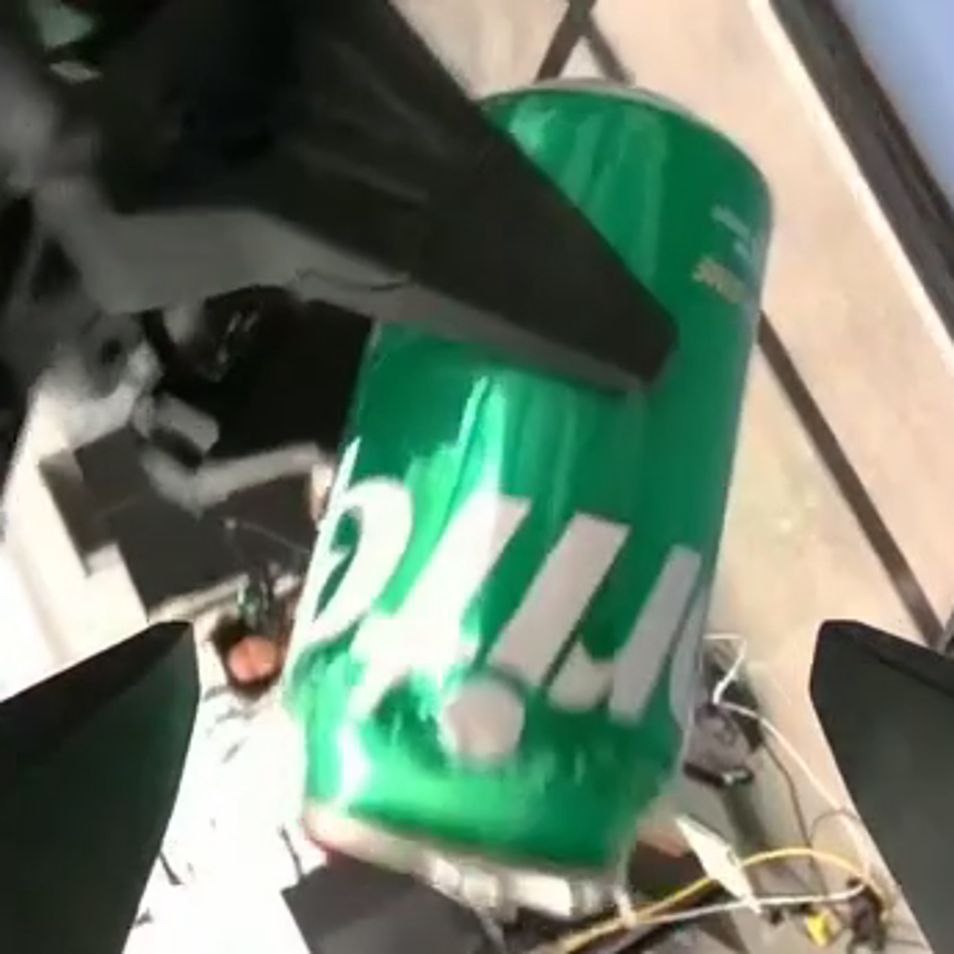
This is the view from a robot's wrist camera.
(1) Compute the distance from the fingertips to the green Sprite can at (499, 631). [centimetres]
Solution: Approx. 0.5 centimeters
